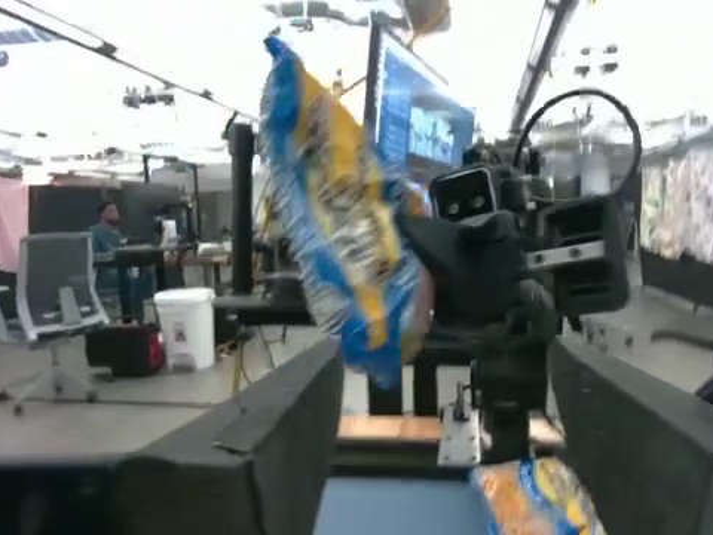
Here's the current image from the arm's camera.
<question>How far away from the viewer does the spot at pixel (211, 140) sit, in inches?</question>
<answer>It's roughly 185.8 in from the lens.</answer>
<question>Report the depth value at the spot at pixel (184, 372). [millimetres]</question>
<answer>Around 3928 mm.</answer>
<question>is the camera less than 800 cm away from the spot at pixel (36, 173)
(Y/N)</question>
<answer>Y</answer>
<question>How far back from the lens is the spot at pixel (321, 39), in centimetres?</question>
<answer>I'd say 384.9 cm.</answer>
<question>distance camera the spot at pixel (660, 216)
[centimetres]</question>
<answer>414.0 cm.</answer>
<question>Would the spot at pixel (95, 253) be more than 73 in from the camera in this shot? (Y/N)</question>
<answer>Y</answer>
